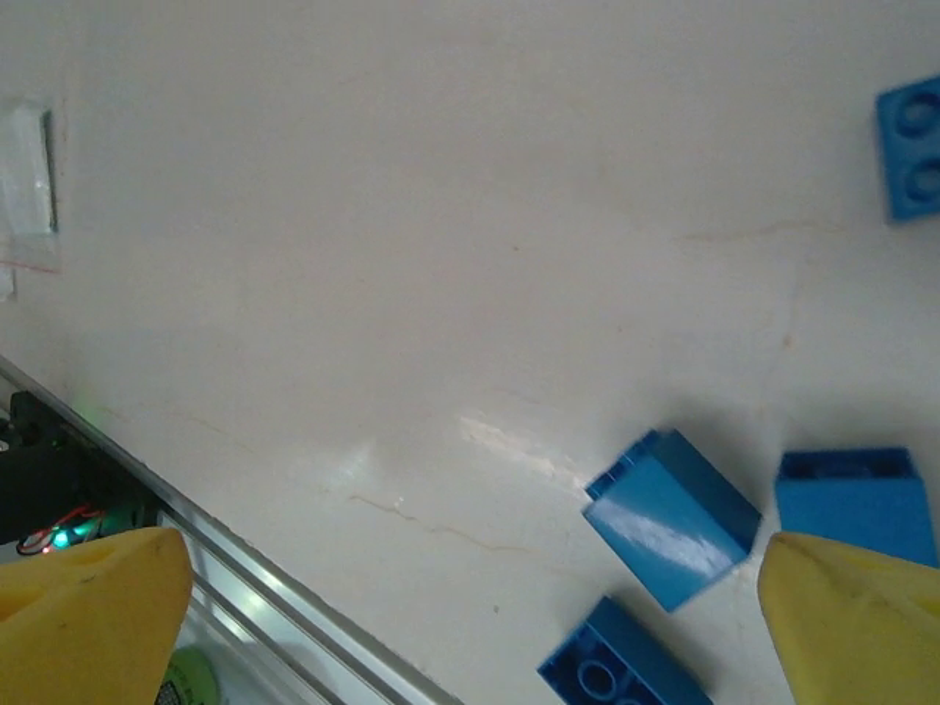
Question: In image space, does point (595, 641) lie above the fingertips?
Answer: No.

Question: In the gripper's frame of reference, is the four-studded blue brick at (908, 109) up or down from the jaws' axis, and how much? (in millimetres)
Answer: The gripper should go 63mm up.

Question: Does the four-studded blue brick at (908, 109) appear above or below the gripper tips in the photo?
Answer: In the photo, the four-studded blue brick at (908, 109) is above the gripper tips.

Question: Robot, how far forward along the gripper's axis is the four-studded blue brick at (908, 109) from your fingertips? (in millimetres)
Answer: It's 82mm.

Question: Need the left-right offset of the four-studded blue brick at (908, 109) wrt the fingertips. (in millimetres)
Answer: Estimate: 105mm to the right.

